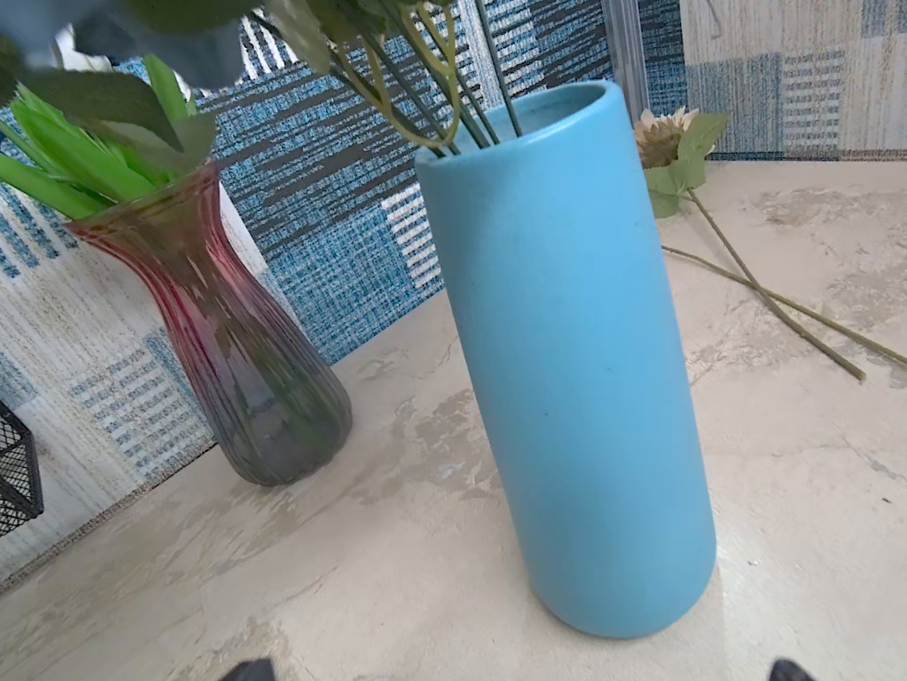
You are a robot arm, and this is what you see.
### How wide does the hand have to open to take the tall blue vase?
Options: 45 mm | 246 mm | 79 mm | 139 mm
79 mm

### Of the stem at (759, 291) and the tall blue vase, which is a longer way from the camera?
Options: the tall blue vase | the stem
the stem

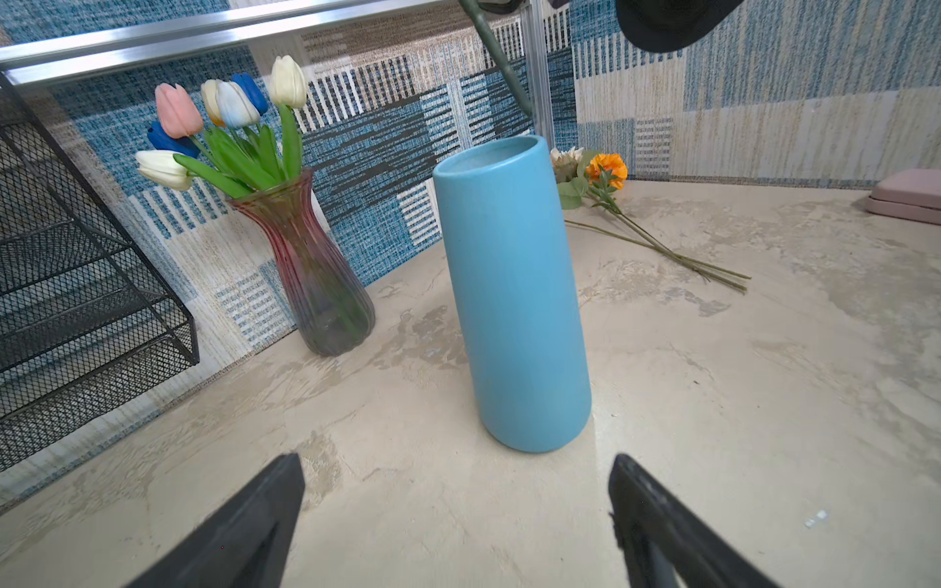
### How wide does the hand have to open to take the light-blue cylindrical vase?
Options: 39 mm | 79 mm | 162 mm | 332 mm
79 mm

### Of the sunflower at (609, 162) and the light-blue cylindrical vase, which is a longer way from the camera?
Options: the light-blue cylindrical vase | the sunflower
the sunflower

